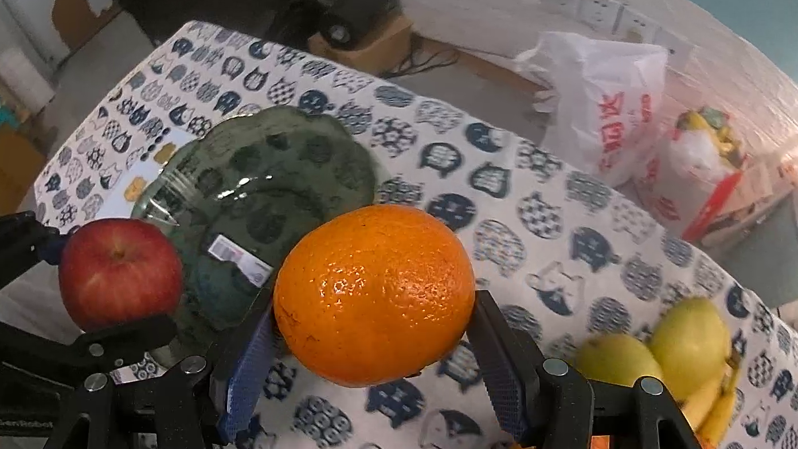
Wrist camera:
<question>Determine the physical width of the tangerine at (x=375, y=293). Reply in plain English.</question>
<answer>The true width of the tangerine at (x=375, y=293) is 5.8 centimetres.</answer>
<question>Which is closer to the camera if you compare the white plastic bag at (x=607, y=84) and the tangerine at (x=375, y=293)? Reply in plain English.</question>
<answer>When the white plastic bag at (x=607, y=84) and the tangerine at (x=375, y=293) are compared by distance to the camera, the closer is the tangerine.</answer>
